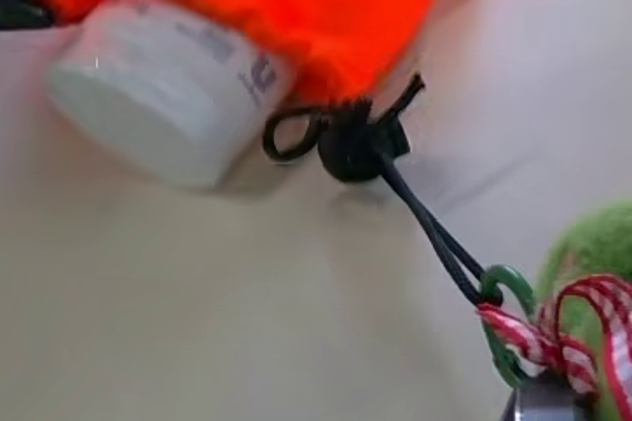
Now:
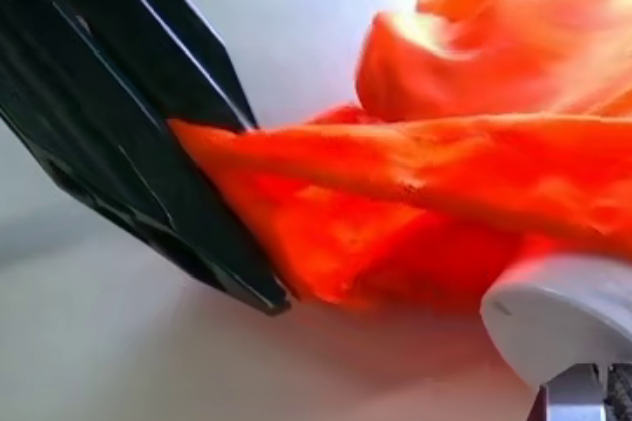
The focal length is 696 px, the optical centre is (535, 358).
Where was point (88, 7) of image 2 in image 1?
out of view
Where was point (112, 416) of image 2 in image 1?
out of view
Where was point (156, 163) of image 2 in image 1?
out of view
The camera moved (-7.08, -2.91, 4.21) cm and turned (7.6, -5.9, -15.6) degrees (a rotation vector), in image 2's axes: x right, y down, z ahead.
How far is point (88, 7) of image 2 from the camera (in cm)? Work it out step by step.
In image 1: out of view, so can't triangulate
Estimated depth: about 10.4 cm
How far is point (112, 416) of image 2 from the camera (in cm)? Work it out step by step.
In image 1: out of view, so can't triangulate
Estimated depth: about 12.2 cm
